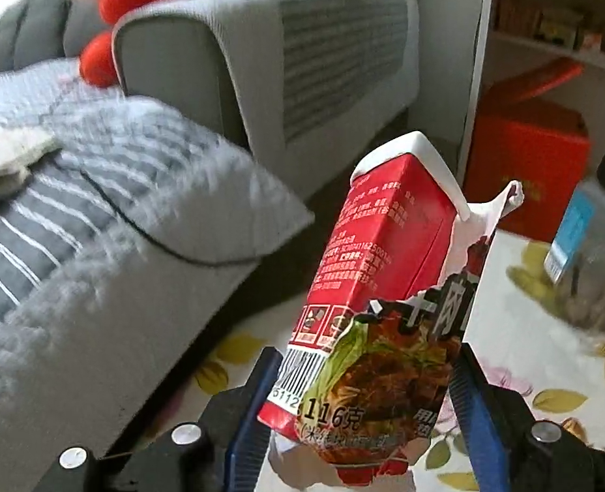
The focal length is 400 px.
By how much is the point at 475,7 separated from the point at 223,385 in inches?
41.90

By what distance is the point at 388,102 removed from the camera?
2.719 ft

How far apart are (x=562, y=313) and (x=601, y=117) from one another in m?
0.91

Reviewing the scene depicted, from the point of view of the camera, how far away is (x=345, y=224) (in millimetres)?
108

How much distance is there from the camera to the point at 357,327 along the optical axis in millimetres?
78

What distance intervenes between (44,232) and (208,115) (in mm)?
229

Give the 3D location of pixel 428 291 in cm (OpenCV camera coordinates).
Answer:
(2.7, 1.0, 8.2)

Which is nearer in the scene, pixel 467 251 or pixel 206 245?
pixel 467 251

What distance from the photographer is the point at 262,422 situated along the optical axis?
0.09m

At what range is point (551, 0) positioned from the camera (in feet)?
2.45

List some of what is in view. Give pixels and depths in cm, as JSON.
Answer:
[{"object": "floral tablecloth", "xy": [571, 400], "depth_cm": 25.7}, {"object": "grey sofa", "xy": [82, 218], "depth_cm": 28.5}, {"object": "torn red food carton", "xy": [395, 244], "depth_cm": 9.6}]

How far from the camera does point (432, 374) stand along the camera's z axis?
3.39 inches

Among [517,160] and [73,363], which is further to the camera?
[517,160]

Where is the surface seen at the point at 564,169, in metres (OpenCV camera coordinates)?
(0.544, -0.167, 0.702)

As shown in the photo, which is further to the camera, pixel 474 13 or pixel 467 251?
pixel 474 13

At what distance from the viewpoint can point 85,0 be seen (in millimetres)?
646

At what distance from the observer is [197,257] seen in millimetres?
324

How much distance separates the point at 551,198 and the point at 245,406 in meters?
0.88
